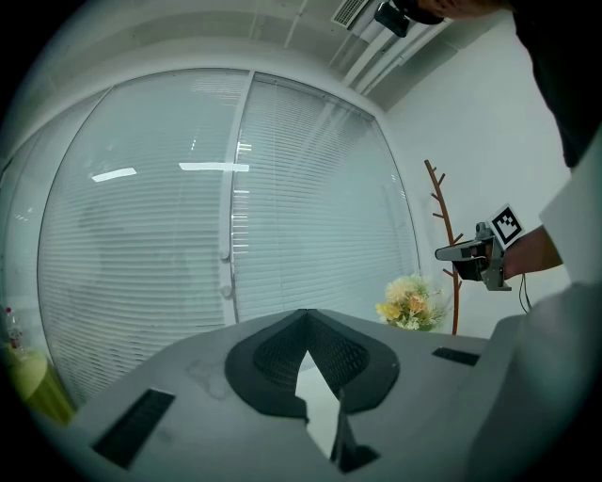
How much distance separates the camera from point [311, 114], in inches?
23.8 in
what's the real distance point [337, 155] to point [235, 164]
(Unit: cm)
45.7 cm
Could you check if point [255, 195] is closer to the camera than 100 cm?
yes
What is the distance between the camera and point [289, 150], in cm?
50.8 cm
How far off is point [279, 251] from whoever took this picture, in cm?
43.3 cm
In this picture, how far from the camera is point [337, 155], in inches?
23.9 in
